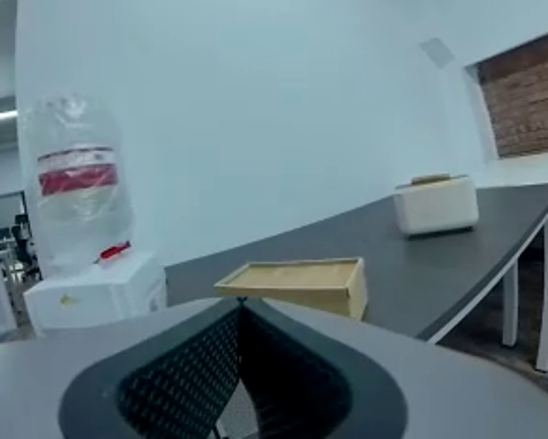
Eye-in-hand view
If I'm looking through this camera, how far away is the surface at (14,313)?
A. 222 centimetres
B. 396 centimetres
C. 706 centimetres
A. 222 centimetres
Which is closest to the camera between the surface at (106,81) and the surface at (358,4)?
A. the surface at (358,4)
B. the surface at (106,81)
B. the surface at (106,81)
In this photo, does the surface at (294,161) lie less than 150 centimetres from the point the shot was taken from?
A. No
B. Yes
B. Yes
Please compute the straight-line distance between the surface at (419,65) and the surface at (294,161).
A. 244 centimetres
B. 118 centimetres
B. 118 centimetres
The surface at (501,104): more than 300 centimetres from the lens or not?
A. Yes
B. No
B. No
